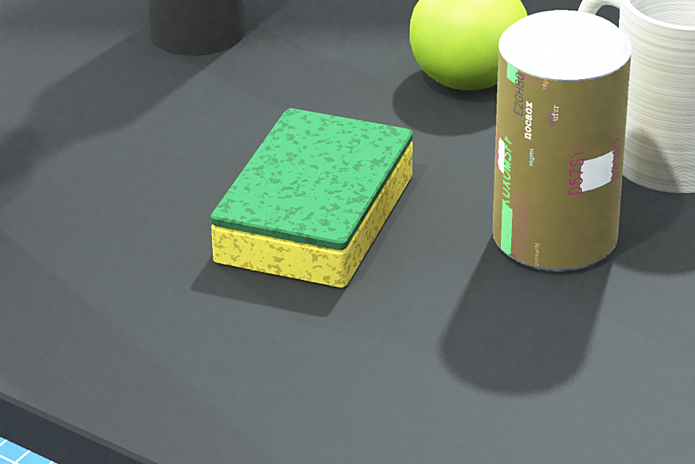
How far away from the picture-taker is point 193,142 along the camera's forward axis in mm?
1240

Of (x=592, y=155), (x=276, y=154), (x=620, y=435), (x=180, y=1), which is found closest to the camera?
(x=620, y=435)

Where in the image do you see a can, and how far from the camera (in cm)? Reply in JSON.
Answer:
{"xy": [560, 139], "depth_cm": 108.2}

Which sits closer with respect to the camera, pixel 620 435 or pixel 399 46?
pixel 620 435

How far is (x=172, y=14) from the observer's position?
1307 mm

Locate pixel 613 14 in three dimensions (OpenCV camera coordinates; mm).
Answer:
(166, -135, 1357)

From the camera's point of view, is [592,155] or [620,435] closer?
[620,435]

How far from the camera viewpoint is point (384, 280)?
44.42 inches

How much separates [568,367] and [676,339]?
60 mm

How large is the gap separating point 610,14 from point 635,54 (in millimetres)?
201

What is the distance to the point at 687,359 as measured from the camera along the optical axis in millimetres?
1071

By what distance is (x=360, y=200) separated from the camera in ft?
3.723

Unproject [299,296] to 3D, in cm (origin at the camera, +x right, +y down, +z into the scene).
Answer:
(-2.5, 3.3, 111.8)

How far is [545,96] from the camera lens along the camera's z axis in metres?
1.070

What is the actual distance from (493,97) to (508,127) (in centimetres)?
18.2

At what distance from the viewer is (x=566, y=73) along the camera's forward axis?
1.063 m

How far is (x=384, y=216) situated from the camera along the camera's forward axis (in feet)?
3.823

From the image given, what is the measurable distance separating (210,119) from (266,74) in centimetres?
5.9
